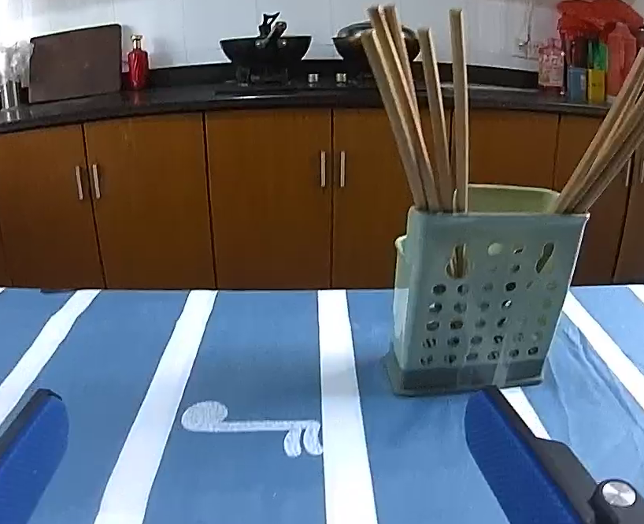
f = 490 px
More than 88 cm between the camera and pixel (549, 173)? yes
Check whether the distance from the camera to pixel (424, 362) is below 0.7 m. yes
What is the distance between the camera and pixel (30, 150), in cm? Looks like 132.6 cm.
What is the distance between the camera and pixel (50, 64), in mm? About 1673 mm from the camera.
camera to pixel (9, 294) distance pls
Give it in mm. 476 mm or so.
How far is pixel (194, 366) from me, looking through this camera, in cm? About 38.3 cm.
